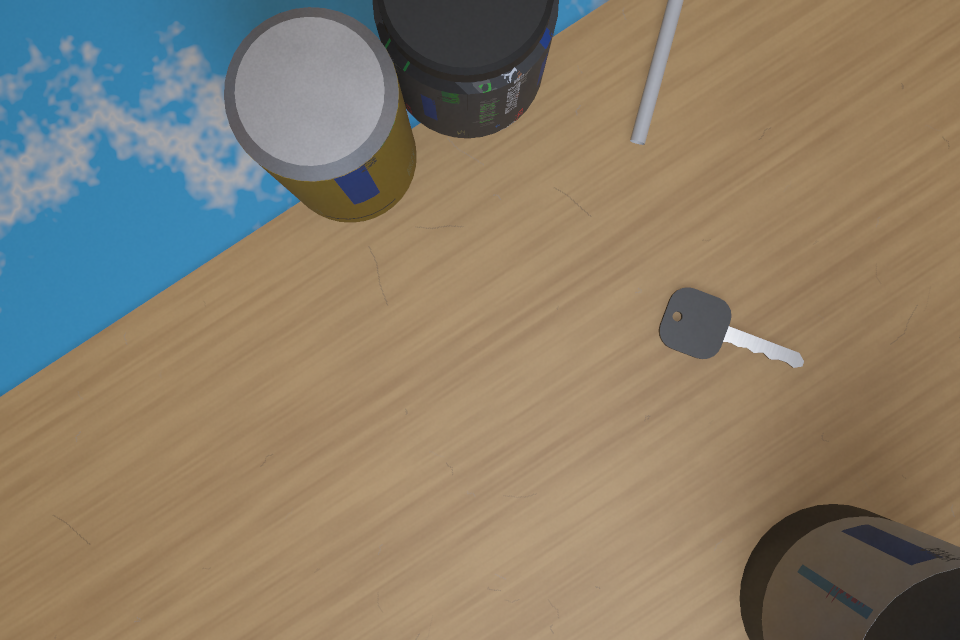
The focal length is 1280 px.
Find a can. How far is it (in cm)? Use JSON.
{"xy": [323, 112], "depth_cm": 38.5}
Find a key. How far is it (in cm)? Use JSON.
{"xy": [711, 329], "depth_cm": 51.5}
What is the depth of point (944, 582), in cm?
35.7
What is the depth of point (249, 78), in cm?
38.5
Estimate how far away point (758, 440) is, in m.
0.52
